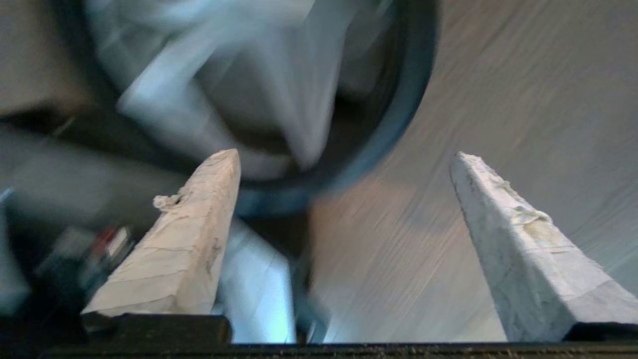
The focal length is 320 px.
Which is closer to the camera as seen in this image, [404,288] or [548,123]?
[548,123]

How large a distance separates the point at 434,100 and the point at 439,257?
1.086 ft

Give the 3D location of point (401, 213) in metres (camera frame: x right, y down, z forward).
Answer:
(0.161, 0.061, 0.624)

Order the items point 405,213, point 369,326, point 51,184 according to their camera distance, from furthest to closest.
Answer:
point 369,326 > point 405,213 > point 51,184

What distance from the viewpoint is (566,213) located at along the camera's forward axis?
57.7 cm

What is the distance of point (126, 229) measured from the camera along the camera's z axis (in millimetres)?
392

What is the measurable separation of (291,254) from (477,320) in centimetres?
54.4

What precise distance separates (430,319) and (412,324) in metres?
0.044

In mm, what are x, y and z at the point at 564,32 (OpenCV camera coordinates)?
(325, -198, 421)

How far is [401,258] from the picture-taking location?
2.215 ft

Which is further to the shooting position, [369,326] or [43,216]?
[369,326]

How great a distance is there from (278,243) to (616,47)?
51.4 cm

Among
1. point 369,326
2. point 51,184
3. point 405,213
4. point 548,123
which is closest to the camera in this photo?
point 51,184

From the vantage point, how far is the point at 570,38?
424 millimetres

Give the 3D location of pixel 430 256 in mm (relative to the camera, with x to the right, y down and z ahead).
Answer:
(231, 153, 663)

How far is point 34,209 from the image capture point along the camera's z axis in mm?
396

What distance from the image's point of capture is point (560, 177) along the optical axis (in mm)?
539

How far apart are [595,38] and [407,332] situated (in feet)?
2.184

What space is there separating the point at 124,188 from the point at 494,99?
514 mm

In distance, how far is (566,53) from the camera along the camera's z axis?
434 mm

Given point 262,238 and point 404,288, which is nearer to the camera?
point 262,238

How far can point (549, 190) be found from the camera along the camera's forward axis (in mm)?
556

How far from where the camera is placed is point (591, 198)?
1.814 feet
